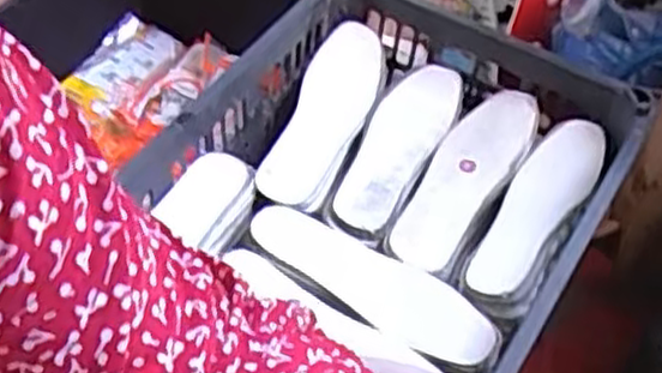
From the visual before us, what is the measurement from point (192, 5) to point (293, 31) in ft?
0.982

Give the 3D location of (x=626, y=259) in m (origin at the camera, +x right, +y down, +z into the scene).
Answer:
(0.314, 0.078, 0.949)

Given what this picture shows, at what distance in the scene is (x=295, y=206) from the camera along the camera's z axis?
78.4 centimetres

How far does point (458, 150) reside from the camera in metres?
0.854

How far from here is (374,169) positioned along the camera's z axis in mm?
831

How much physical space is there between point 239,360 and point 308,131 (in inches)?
22.34

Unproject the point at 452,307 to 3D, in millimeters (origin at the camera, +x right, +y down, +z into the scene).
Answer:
(100, 100, 729)

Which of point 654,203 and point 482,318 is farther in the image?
point 654,203

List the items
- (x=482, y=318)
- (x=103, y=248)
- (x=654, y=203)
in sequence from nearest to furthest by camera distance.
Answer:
(x=103, y=248), (x=482, y=318), (x=654, y=203)

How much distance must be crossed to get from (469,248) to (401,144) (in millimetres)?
139

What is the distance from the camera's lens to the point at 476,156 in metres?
0.846

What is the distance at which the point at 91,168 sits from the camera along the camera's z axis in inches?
10.45

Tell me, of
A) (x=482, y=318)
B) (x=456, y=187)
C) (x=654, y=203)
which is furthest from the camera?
(x=654, y=203)

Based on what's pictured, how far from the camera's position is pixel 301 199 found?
0.792 metres

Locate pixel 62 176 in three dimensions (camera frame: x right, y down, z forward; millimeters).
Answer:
(-77, -3, 251)

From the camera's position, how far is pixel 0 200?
9.06 inches

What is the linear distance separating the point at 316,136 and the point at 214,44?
1.232ft

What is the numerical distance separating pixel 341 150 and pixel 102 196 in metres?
0.587

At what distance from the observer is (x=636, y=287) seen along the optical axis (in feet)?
3.074

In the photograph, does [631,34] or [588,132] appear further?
[631,34]

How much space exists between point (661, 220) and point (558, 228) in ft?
0.567

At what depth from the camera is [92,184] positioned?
10.44 inches

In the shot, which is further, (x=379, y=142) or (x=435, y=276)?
(x=379, y=142)
